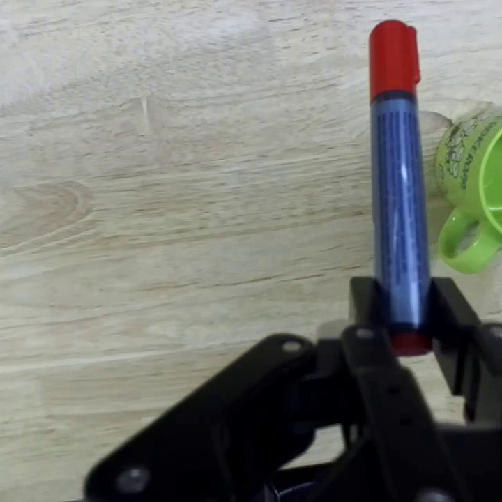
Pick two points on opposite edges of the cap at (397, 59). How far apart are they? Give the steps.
Real size ≈ 1.8 cm
Opposite edges: (368, 61), (418, 59)
Size in the image = sqrt((418 - 368)^2 + (61 - 59)^2) = 50 px
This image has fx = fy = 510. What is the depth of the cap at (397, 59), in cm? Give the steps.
Distance from the camera = focal length * real size / size in the image = 510 * 1.8 / 50 = 18.4 cm
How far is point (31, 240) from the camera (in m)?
0.394
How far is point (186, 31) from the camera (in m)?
0.361
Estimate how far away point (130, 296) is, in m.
0.410
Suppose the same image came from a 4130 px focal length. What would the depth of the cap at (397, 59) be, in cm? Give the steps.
Distance from the camera = focal length * real size / size in the image = 4130 * 1.8 / 50 = 148.7 cm
